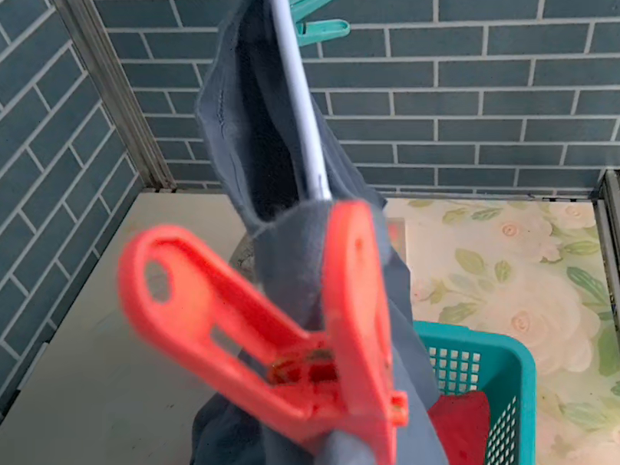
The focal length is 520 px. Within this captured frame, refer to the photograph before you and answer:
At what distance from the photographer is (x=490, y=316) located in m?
0.60

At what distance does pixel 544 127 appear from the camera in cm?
70.9

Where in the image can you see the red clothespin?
[293, 350]

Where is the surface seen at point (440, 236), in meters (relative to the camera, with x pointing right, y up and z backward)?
(0.185, -0.009, -0.704)

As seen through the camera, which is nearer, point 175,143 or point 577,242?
point 577,242

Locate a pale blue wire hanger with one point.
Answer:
(306,123)

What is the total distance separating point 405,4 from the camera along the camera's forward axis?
652mm

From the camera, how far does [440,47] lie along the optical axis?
675mm

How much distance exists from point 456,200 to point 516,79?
6.83 inches

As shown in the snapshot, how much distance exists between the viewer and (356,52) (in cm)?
70.8

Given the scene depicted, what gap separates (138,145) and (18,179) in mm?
215

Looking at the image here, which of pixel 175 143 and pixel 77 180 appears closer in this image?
pixel 77 180

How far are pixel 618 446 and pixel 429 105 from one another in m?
0.47

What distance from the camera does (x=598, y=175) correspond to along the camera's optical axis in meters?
0.74

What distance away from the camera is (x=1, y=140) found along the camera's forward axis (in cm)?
67.5

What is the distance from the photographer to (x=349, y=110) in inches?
30.11

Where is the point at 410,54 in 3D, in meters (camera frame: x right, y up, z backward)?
(0.136, 0.214, -0.691)

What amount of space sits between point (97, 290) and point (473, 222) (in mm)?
527

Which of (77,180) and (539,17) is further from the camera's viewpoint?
(77,180)
